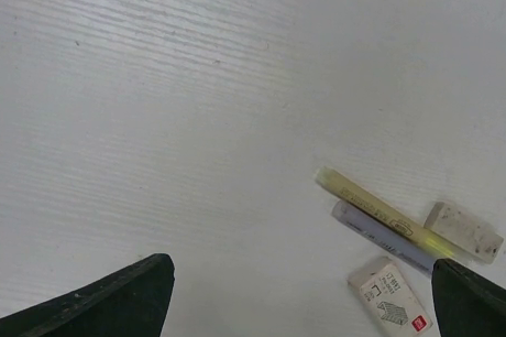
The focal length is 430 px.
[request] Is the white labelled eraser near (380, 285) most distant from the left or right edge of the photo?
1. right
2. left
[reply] 2.
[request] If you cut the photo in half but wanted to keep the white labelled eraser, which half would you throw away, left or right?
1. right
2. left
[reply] 2.
